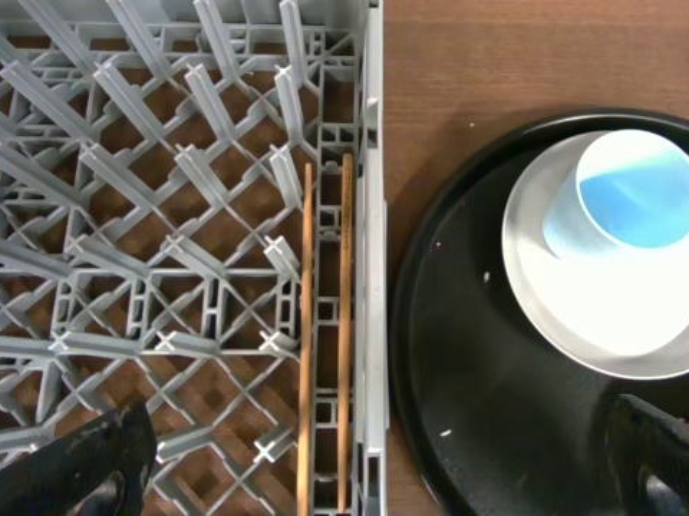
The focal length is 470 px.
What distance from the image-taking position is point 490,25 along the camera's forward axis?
0.399 metres

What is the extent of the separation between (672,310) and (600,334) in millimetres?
60

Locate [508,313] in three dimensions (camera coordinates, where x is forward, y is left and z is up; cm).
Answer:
(33.1, -12.0, -4.0)

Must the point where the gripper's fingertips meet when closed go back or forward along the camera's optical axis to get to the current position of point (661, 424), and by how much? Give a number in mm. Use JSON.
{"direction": "back", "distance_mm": 20}

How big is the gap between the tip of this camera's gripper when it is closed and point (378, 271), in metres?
0.150

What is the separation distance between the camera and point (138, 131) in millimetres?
370

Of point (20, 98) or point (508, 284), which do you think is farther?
point (20, 98)

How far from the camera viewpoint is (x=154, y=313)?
329 mm

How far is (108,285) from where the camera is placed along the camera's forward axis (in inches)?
13.36

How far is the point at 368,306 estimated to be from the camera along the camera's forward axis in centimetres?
23.8

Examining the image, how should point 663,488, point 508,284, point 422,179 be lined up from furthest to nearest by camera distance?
point 422,179 > point 508,284 > point 663,488

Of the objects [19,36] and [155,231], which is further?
[19,36]

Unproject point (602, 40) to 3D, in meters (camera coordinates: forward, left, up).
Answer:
(0.392, -0.228, 0.193)

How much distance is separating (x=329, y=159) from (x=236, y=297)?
12.3cm

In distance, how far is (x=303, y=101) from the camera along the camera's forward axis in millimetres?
369

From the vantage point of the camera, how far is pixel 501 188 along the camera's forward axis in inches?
13.94

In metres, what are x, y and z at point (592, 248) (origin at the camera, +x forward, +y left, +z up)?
(0.284, -0.158, 0.006)

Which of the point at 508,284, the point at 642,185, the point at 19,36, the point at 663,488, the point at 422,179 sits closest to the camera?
the point at 663,488

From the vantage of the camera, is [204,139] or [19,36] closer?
[204,139]

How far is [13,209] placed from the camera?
1.153 feet

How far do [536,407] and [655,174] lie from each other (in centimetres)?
17.4

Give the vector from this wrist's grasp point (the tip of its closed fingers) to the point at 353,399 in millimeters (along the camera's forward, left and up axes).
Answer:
(208, 1, -58)

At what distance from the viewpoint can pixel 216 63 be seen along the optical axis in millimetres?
377

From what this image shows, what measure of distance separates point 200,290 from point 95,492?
0.829 feet

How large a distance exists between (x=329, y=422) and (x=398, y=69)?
0.284m

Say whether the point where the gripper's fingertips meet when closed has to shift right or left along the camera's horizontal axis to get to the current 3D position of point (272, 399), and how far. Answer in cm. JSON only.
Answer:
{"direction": "left", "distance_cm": 5.6}

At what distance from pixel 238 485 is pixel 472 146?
0.299m
